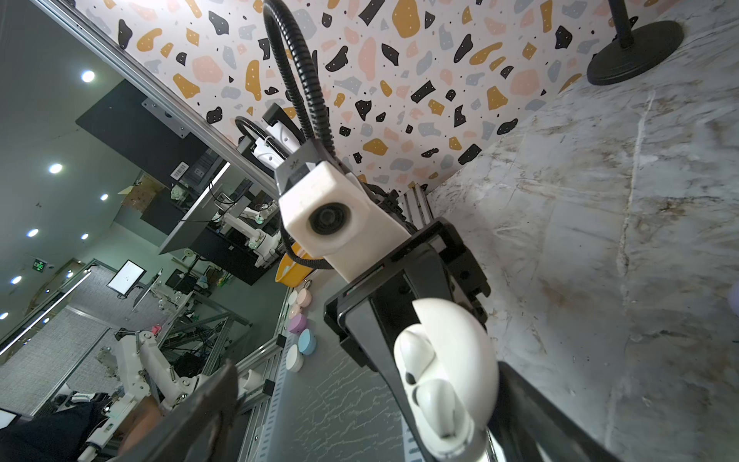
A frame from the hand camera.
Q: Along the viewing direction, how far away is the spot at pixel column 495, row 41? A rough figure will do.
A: 0.54 meters
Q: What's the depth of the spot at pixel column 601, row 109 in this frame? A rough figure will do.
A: 0.43 meters
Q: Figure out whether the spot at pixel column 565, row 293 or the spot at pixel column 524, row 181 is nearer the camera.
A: the spot at pixel column 565, row 293
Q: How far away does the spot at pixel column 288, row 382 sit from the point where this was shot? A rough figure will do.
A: 0.60 meters
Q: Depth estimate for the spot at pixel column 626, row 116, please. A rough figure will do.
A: 0.39 meters
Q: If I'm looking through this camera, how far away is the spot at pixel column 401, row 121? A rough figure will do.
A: 0.63 meters
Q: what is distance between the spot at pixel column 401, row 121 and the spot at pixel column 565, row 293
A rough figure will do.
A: 0.48 meters
